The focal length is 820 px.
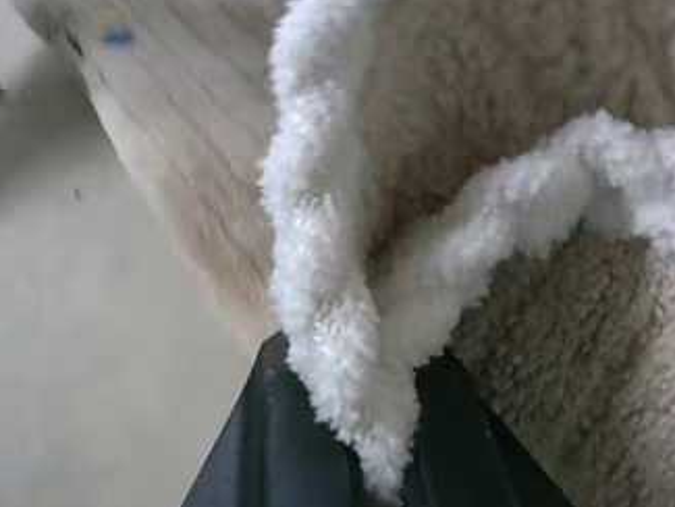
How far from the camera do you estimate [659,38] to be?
84mm

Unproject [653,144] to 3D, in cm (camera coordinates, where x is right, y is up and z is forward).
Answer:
(3.1, 1.1, 8.4)

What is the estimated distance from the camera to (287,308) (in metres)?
0.070

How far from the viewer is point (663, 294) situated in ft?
0.279

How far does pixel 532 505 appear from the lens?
0.065 meters

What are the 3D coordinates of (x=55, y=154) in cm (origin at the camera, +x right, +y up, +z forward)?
(-9.1, 3.2, 25.6)

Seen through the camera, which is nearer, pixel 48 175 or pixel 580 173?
pixel 580 173

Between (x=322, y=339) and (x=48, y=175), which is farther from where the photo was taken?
(x=48, y=175)

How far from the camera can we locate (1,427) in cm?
20.9

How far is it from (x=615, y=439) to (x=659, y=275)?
17 millimetres

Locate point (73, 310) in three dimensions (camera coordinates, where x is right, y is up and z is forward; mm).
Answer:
(-73, -16, 220)

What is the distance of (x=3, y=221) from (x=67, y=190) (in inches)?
1.00

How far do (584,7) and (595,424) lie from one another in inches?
1.62

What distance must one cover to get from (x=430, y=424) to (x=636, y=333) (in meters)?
0.028

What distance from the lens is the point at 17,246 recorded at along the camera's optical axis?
0.242 metres

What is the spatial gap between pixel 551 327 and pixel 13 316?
183mm

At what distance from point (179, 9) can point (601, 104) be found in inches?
7.43

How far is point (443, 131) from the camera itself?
79 mm

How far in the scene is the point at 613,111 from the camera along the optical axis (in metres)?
0.086

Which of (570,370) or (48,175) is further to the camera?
(48,175)

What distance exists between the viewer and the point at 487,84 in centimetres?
8.1
